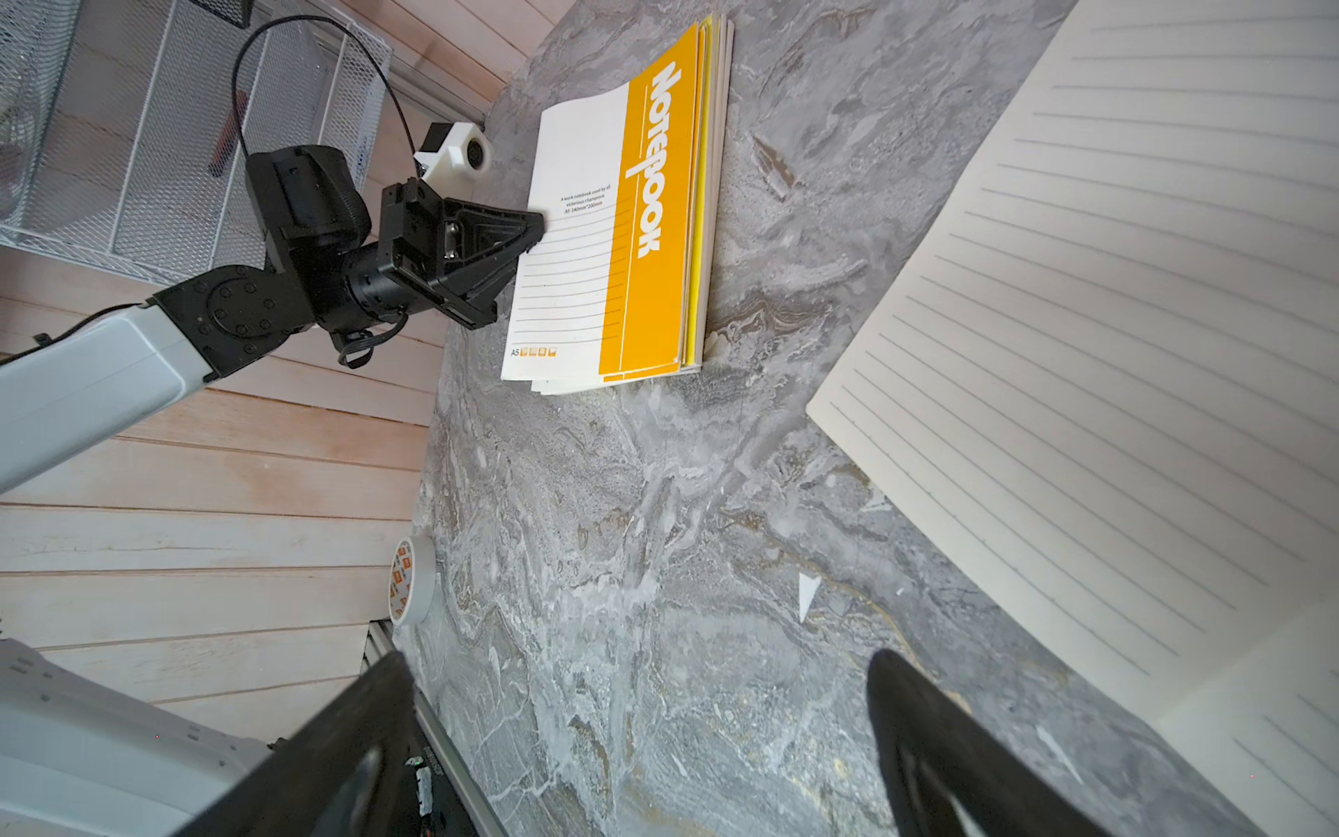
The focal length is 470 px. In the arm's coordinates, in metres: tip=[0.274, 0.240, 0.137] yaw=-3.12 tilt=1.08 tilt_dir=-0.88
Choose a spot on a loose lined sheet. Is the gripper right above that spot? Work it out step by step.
Loose lined sheet: at (1124, 326)
Going straight down, the gripper lands at: (903, 631)
Offset right in the picture ≈ 0.078 m
Offset up in the picture ≈ 0.087 m
Picture right, in the arm's axes = (cos(yaw), sin(yaw)) = (cos(-3.12), sin(-3.12)) = (-1.000, -0.022)
Picture up, in the arm's axes = (-sin(yaw), cos(yaw)) = (0.022, -1.000)
Move = offset right * picture right + offset up * picture up = 0.078 * (-1.000, -0.022) + 0.087 * (0.022, -1.000) = (-0.076, -0.089) m
New position = tip + move = (0.274, 0.240) + (-0.076, -0.089) = (0.198, 0.151) m
Length of the move = sqrt((-0.076)^2 + (-0.089)^2) = 0.117 m
Lined up (within 0.02 m)? 0.117 >= 0.02, so no
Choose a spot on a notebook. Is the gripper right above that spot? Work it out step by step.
Notebook: at (615, 217)
Going straight down, the gripper lands at: (903, 631)
Offset right in the picture ≈ -0.132 m
Offset up in the picture ≈ 0.228 m
Picture right, in the arm's axes = (cos(yaw), sin(yaw)) = (cos(-3.12), sin(-3.12)) = (-1.000, -0.022)
Picture up, in the arm's axes = (-sin(yaw), cos(yaw)) = (0.022, -1.000)
Move = offset right * picture right + offset up * picture up = -0.132 * (-1.000, -0.022) + 0.228 * (0.022, -1.000) = (0.137, -0.225) m
New position = tip + move = (0.274, 0.240) + (0.137, -0.225) = (0.411, 0.015) m
Length of the move = sqrt(0.137^2 + (-0.225)^2) = 0.263 m
Lined up (within 0.02 m)? 0.263 >= 0.02, so no
